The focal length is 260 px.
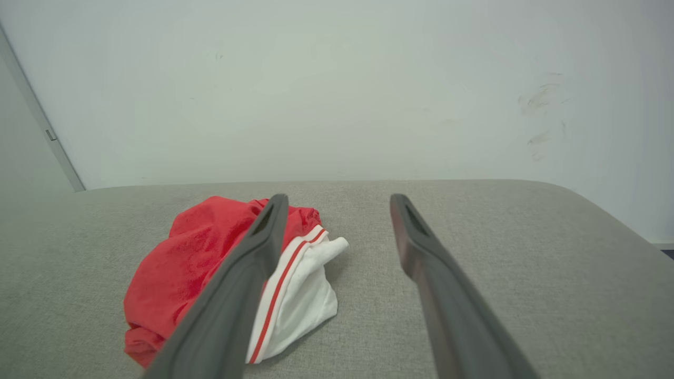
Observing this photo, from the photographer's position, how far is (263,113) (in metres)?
0.665

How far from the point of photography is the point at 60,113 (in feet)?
2.486

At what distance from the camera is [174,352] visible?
5.3 centimetres

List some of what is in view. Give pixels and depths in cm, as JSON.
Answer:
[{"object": "garment", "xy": [195, 268], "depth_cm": 22.4}]

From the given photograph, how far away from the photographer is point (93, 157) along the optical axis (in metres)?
0.815

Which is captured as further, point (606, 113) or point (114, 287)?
point (606, 113)

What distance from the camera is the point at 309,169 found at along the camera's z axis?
0.714 meters

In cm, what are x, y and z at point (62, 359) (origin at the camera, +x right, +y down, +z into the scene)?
(-24.7, 15.6, 21.0)

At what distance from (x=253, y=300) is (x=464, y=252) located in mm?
281

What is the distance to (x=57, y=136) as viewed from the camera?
79.8 centimetres

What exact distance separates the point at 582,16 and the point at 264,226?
0.740 metres

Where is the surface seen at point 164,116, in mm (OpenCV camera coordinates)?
(-484, -200, 710)

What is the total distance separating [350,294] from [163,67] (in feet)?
2.430

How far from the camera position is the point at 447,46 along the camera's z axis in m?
0.541

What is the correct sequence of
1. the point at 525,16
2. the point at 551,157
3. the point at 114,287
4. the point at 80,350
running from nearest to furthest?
the point at 80,350 < the point at 114,287 < the point at 525,16 < the point at 551,157

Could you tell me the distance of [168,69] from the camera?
65.1 cm

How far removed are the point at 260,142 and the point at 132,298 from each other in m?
0.546

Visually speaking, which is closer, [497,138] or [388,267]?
[388,267]
